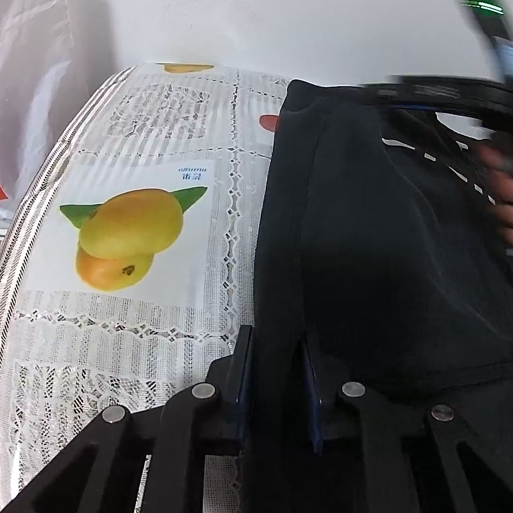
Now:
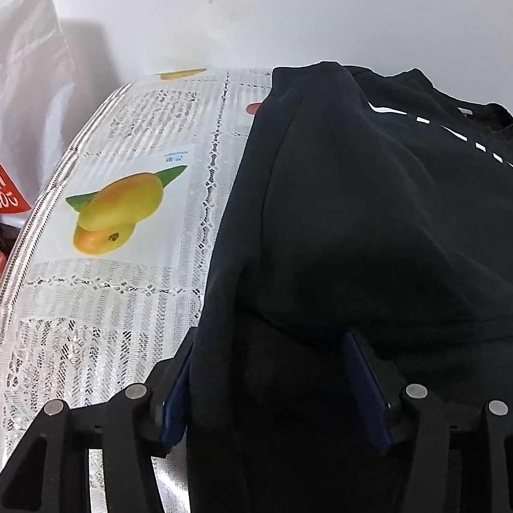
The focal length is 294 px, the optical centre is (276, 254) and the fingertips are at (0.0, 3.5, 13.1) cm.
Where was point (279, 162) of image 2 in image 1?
[311, 198]
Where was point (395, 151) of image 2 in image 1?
[415, 197]
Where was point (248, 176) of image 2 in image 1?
[278, 208]
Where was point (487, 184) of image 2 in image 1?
[482, 228]
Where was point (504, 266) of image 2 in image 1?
[496, 313]
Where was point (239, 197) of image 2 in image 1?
[272, 232]
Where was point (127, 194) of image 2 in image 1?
[140, 215]
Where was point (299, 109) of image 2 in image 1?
[323, 137]
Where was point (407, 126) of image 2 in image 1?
[417, 164]
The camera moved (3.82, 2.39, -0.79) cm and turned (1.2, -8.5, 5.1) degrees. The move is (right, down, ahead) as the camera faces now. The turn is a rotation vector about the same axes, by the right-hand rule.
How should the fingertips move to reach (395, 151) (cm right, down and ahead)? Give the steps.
In image 1: (415, 197)
Lens distortion: large, but it mostly cancels out here
Without the rotation = (415, 197) rotated by (-1.2, 8.5, -5.1) degrees = (466, 184)
Parallax in x = 466 - 395 = 71 px
Pixels from centre = 466 - 276 = 190 px
Depth = (focal length * move right - pixels from centre * move ahead) / parallax = (294 * 3.82 - 190 * (-0.79)) / 71 = (1123.08 - (-150.1)) / 71 = 1273.18 / 71 = 17.9 cm
Right of the camera: about 8.0 cm
Down from the camera: about -6.9 cm
Offset = (right, down, depth) - fingertips = (8.0, -6.9, 17.9) - (0.0, 3.5, 13.1) = (8.0, -10.4, 4.8) cm
Would the fingertips close on that exact spot? no
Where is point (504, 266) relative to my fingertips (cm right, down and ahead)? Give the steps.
In image 1: (496, 313)
Lens distortion: too large to triangulate
Estimated depth: about 14.7 cm
Right of the camera: about 14.7 cm
Down from the camera: about 0.8 cm
Offset = (right, down, depth) - fingertips = (14.7, 0.8, 14.7) - (0.0, 3.5, 13.1) = (14.7, -2.7, 1.6) cm
Would the fingertips close on that exact spot? no
